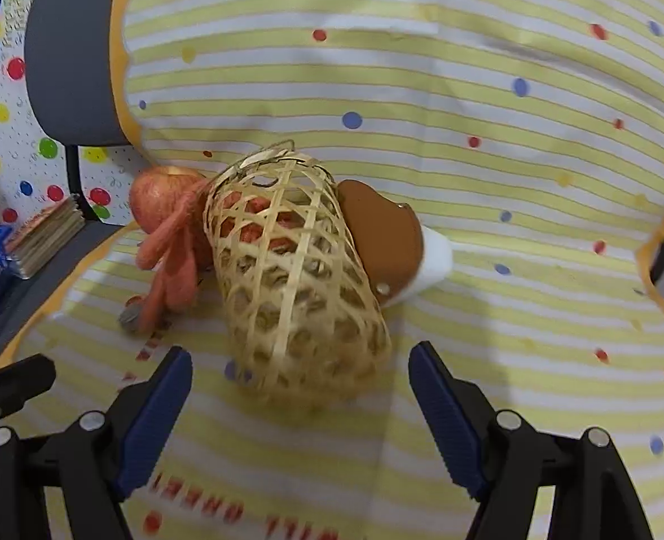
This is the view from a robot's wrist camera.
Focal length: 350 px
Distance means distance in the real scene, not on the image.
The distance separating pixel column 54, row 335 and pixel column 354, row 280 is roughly 0.230 m.
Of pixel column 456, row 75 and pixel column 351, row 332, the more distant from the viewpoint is pixel column 456, row 75.
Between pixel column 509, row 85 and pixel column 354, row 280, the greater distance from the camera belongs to pixel column 509, row 85.
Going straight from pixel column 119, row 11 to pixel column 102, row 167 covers 0.320 m.
